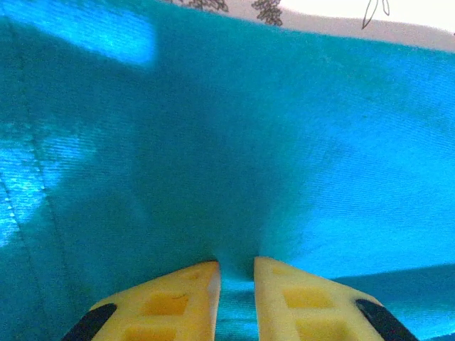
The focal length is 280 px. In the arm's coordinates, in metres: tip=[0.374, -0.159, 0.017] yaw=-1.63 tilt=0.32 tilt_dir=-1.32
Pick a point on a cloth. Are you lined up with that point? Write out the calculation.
Cloth: pixel (249, 143)
Where the gripper would land: (234, 270)
Error right in the image ≈ 0.005 m
Error up in the image ≈ 0.044 m
Image right, in the arm's axes = (cos(yaw), sin(yaw)) = (cos(-1.63), sin(-1.63)) = (-0.059, -0.998)
Image up, in the arm's axes = (-sin(yaw), cos(yaw)) = (0.998, -0.059)
Move = error right · image right + error up · image up = 0.005 · (-0.059, -0.998) + 0.044 · (0.998, -0.059) = (0.044, -0.008) m
Target = tip + move = (0.374, -0.159) + (0.044, -0.008) = (0.418, -0.167) m
Length of the move = √(0.044² + (-0.008)²) = 0.045 m
Lined up (within 0.02 m)? 0.045 ≥ 0.02, so no
